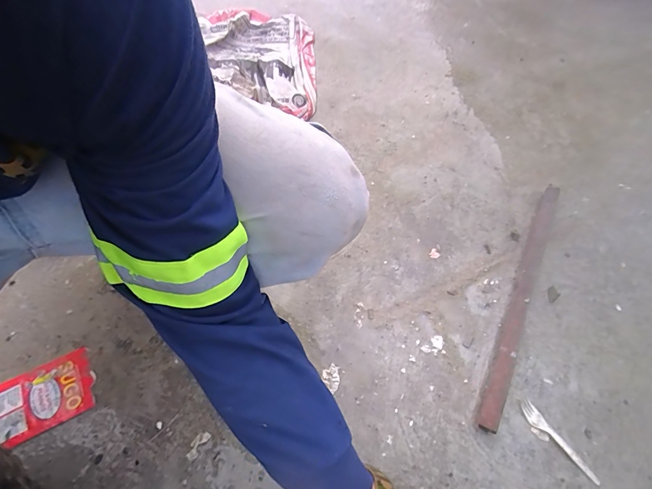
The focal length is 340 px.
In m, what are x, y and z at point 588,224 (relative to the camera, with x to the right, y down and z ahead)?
(0.597, -0.046, 0.782)

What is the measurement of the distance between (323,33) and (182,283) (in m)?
1.053

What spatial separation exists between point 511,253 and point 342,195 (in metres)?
0.603

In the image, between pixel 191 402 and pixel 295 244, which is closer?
pixel 295 244

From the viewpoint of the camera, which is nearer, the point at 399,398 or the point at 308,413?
the point at 308,413

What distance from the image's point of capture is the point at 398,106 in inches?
36.89

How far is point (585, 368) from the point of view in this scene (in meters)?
0.615

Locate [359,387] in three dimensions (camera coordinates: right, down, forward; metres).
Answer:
(0.055, 0.236, 0.570)

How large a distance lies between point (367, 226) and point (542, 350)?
400mm

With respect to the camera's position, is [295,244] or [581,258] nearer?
[295,244]

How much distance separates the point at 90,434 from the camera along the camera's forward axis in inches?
20.05

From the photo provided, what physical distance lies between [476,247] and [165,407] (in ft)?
2.148

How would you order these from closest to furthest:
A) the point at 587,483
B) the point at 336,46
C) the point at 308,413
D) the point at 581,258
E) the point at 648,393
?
the point at 308,413, the point at 587,483, the point at 648,393, the point at 581,258, the point at 336,46

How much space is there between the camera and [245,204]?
265mm

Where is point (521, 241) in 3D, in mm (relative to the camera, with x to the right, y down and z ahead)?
(423, -5, 743)

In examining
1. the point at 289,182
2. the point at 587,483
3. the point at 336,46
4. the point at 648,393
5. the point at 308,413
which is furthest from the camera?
the point at 336,46

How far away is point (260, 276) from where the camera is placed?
31.4 centimetres

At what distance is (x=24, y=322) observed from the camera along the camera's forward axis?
1.911ft

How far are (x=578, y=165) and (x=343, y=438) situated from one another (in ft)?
3.000

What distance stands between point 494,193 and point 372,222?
0.307 meters

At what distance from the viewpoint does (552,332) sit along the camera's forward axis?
644 millimetres

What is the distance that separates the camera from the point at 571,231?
770 millimetres

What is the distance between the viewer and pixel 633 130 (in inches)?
36.94
